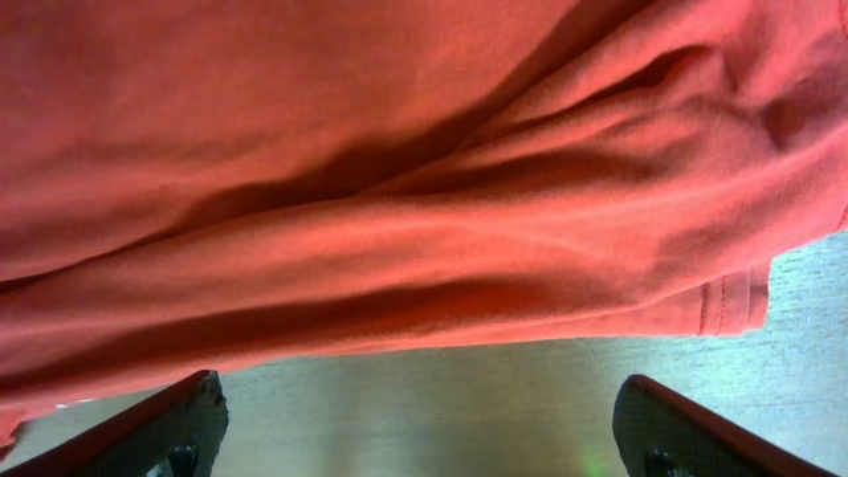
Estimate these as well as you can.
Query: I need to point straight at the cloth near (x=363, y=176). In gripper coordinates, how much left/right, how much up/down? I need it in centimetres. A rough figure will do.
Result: Left: 2 centimetres and up: 2 centimetres.
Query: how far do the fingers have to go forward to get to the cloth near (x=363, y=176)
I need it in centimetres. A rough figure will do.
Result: About 9 centimetres.
